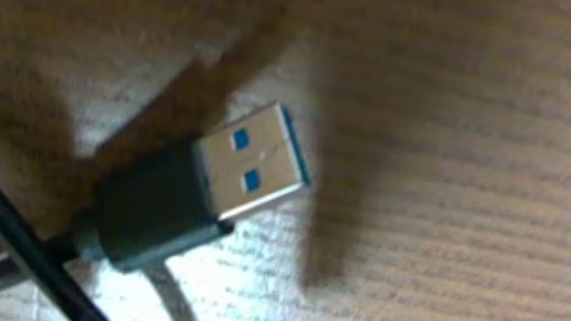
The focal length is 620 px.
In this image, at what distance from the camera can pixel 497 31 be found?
0.091 meters

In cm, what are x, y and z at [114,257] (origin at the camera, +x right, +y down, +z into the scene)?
(-2.3, 1.3, 8.2)

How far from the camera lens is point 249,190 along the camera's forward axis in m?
0.080

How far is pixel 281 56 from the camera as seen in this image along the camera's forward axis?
0.285 feet

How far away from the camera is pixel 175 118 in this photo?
88mm

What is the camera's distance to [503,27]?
9.1cm

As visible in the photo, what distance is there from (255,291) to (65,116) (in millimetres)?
44

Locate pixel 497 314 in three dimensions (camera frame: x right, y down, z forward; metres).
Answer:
(0.038, 0.028, 0.119)

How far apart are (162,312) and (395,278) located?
4.1 cm

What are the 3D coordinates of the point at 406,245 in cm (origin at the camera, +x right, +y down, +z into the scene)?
(2.0, 1.4, 10.7)

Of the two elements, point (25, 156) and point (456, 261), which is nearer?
point (25, 156)

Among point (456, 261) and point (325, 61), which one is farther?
point (456, 261)

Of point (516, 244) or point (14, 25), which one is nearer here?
point (14, 25)

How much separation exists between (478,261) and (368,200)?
0.025 meters

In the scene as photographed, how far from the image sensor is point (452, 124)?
9.7 cm

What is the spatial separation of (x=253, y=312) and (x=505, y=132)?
0.051 meters

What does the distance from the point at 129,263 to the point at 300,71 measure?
3.6 centimetres

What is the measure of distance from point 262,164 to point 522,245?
0.180 ft

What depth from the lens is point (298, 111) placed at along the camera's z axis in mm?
91

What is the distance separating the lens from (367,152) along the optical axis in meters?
0.097

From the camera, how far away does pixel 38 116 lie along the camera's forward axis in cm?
8.4
